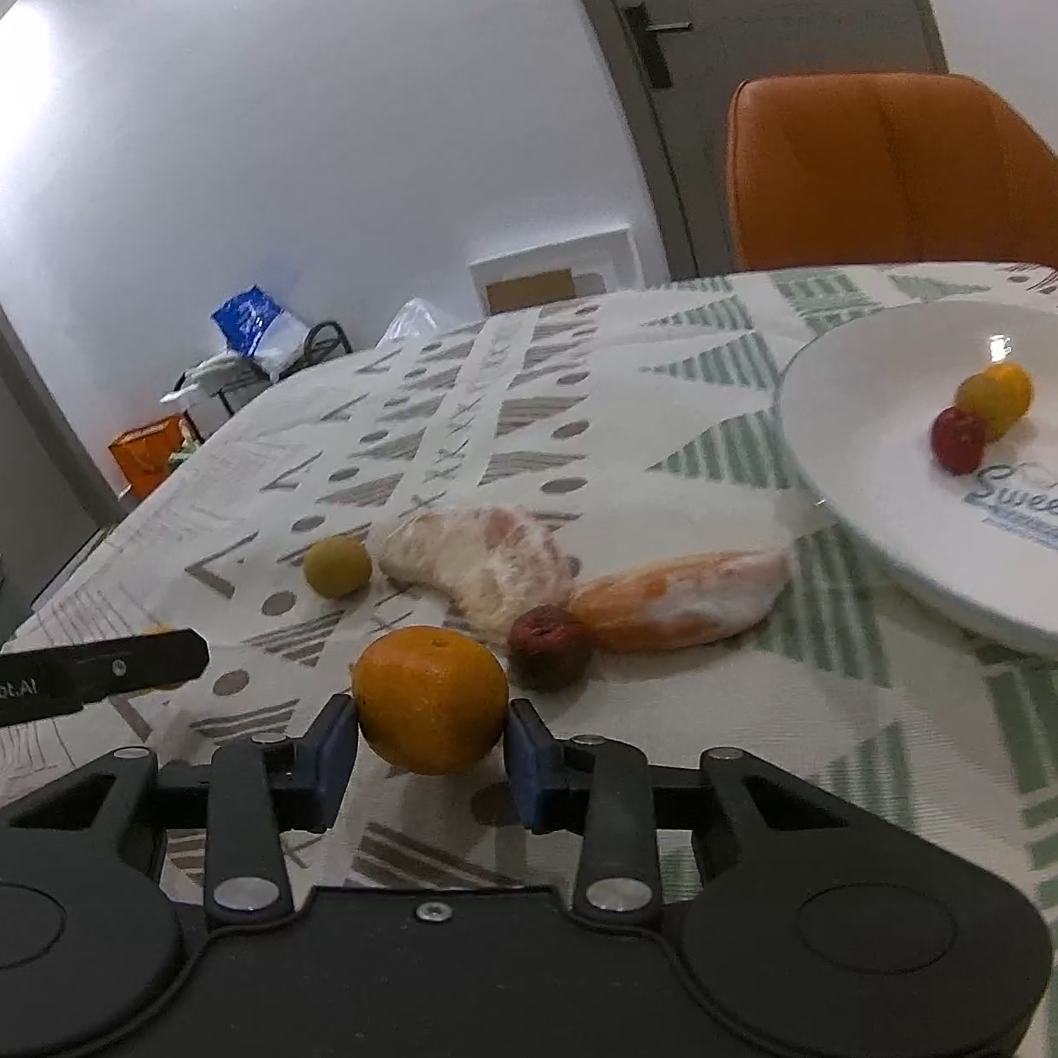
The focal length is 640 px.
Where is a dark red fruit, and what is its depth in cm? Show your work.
Pixel: (550, 644)
Opposite edges: (549, 605), (549, 691)
Size in the image = 691 - 605 = 86 px
Real size ~ 2.5 cm
Distance from the camera = focal length * real size / size in the image = 640 * 2.5 / 86 = 18.6 cm
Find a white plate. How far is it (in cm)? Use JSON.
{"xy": [890, 367], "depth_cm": 20.4}
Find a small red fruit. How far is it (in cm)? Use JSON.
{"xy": [957, 433], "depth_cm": 16.7}
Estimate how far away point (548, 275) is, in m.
1.52
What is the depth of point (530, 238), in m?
1.52
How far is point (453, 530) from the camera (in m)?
0.24
